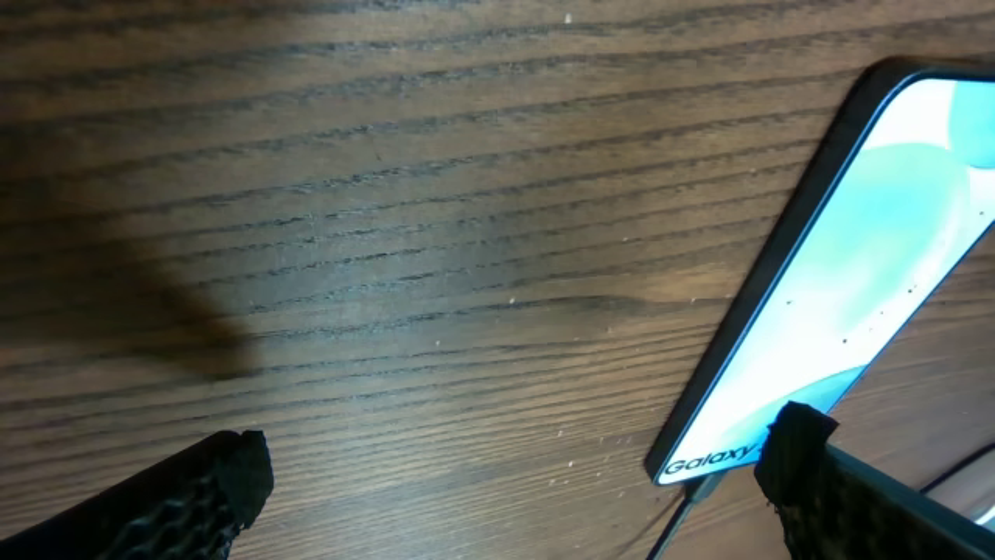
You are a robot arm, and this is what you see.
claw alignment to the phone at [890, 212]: right 4.0 in and up 1.2 in
